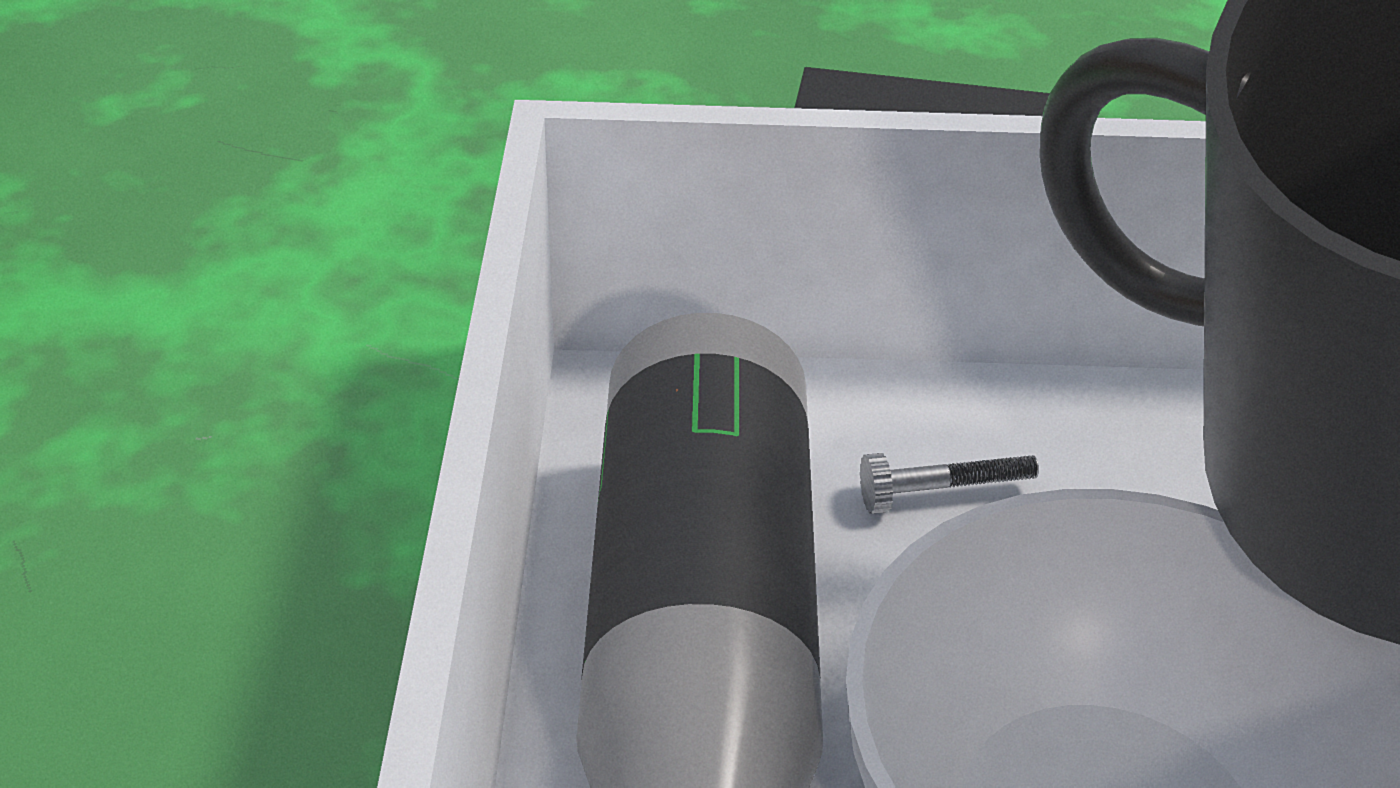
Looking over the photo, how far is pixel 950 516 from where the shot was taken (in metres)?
0.400

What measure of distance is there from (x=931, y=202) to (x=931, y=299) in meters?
0.030

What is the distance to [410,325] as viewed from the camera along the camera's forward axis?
1.494 feet

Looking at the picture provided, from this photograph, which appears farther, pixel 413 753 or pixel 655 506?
pixel 655 506

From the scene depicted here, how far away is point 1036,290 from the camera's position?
0.428 meters

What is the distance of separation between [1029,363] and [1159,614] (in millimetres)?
109

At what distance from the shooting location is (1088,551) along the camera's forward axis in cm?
34.9

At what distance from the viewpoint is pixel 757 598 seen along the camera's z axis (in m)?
0.317

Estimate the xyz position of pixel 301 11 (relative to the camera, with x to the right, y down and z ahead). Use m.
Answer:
(-0.143, -0.137, 0.590)

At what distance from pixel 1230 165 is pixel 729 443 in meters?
0.129

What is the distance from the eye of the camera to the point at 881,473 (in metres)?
0.391

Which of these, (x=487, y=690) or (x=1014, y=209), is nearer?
(x=487, y=690)

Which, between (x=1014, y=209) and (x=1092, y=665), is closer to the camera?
(x=1092, y=665)

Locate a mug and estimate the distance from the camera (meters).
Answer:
(1276, 277), 0.255 meters

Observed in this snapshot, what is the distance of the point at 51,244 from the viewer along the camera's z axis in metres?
0.480

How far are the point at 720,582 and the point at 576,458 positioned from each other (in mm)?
103

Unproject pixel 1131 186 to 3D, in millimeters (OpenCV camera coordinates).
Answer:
(107, -51, 407)

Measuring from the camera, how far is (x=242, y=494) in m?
0.403
